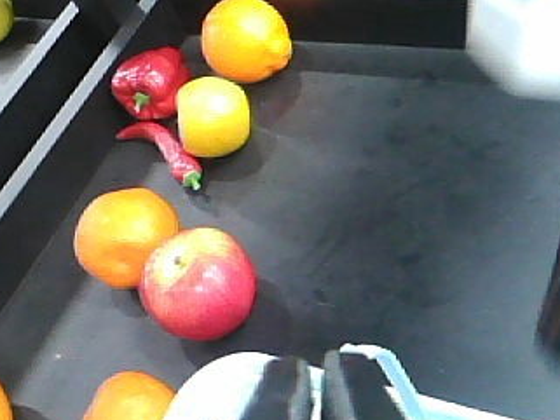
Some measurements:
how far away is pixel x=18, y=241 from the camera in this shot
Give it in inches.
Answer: Estimated at 35 in.
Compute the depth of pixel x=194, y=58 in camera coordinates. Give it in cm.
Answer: About 103 cm from the camera.
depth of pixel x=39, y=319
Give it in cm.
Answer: Its depth is about 86 cm.
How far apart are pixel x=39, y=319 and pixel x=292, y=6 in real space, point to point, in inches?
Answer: Just about 17 in.
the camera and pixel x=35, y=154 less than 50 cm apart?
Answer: no
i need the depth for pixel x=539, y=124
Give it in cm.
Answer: That's 78 cm.
